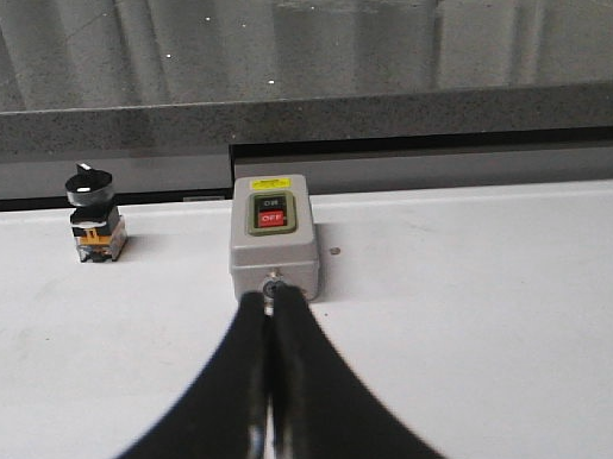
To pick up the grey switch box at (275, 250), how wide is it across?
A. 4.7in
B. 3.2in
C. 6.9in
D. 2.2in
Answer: D.
